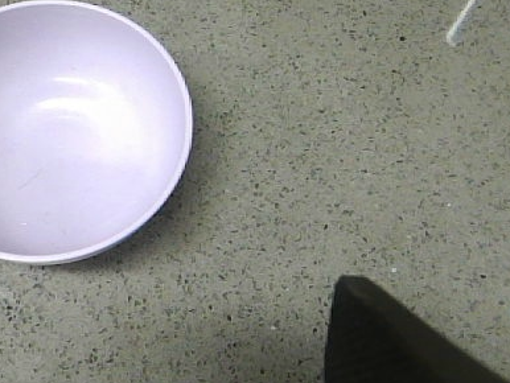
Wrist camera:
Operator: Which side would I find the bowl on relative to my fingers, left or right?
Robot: left
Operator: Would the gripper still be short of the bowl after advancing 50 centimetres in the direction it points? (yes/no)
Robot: no
